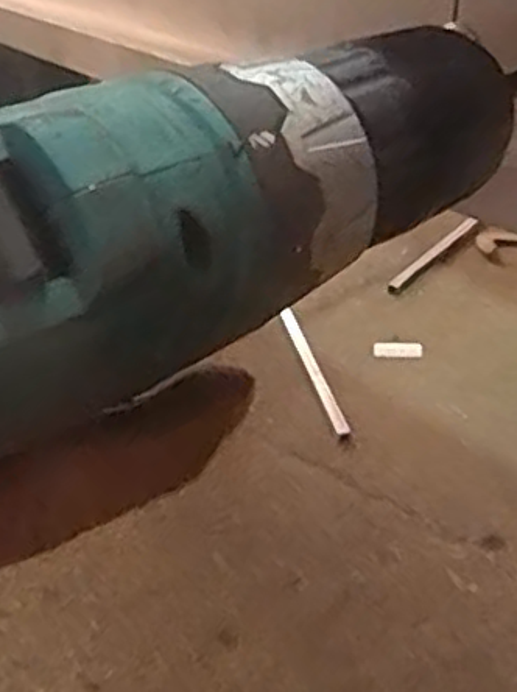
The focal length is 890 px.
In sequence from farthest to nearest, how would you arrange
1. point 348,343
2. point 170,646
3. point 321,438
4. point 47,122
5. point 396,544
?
point 348,343 → point 321,438 → point 396,544 → point 170,646 → point 47,122

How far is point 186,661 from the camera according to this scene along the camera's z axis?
1.065m

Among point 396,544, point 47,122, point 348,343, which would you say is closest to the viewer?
point 47,122

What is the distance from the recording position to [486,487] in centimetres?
129.2

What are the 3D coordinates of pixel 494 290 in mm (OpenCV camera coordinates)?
(456, -108, 1744)

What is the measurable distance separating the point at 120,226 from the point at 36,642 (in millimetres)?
1073

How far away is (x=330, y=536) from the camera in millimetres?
1223

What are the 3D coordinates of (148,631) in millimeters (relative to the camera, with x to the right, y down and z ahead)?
(-136, 352, 1102)

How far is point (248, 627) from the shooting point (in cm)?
110.9

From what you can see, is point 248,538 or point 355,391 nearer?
point 248,538

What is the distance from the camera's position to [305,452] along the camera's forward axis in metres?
1.348

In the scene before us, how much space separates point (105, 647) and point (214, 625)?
0.136 meters

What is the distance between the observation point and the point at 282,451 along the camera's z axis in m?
1.348

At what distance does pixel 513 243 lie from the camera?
1866mm

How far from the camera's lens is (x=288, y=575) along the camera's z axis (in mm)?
1175

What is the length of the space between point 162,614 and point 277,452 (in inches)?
12.69

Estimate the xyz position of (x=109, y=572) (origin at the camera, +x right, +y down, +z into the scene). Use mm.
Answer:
(-197, 300, 1178)

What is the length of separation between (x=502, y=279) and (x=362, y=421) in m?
0.549

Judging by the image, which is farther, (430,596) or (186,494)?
(186,494)

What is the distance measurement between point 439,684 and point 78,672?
1.373 ft

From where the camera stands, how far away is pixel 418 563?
1.179 m

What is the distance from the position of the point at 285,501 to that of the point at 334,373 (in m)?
0.319

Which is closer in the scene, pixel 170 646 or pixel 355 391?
pixel 170 646
